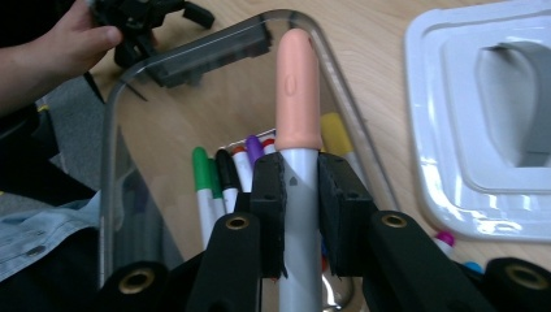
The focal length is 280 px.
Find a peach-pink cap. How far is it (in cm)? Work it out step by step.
Pixel: (296, 109)
Edge pixels: (277, 89), (319, 89)
Span in pixels = 319 - 277 = 42 px
Physical span ≈ 1.5 cm
Distance from the camera = focal length · physical span / span in pixels = 280 · 1.5 / 42 = 10.0 cm
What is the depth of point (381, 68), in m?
0.307
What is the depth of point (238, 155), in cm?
28.6
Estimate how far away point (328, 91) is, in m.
0.173
